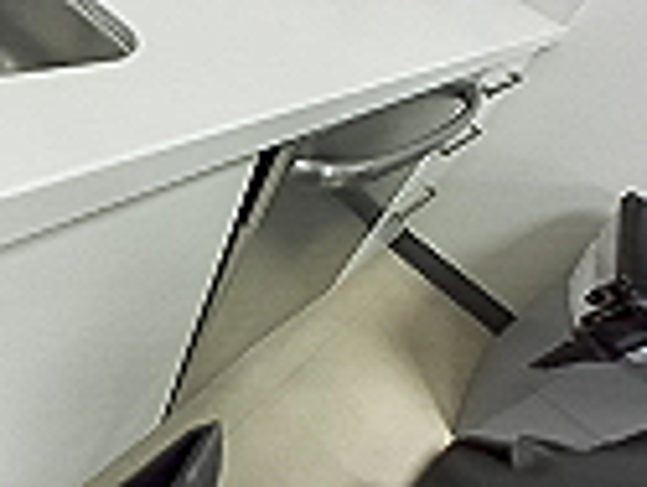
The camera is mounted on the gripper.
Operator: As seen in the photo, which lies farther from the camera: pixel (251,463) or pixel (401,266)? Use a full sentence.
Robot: Ranking pixel (251,463) and pixel (401,266) by depth, the farther comes out as pixel (401,266).
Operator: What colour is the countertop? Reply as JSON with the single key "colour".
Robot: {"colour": "white"}
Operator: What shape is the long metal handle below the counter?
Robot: It is a long bar that curves outward in a bow.
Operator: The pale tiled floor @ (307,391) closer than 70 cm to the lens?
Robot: No
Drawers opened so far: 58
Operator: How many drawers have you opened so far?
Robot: I have opened 58 drawers so far.
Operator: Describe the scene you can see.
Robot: A pale countertop runs across the upper part of the view, with part of a metal basin at the top left. Below it are a white panel and a silver-grey front with a long metal handle, above a beige floor. Dark objects show along the bottom and right edges.
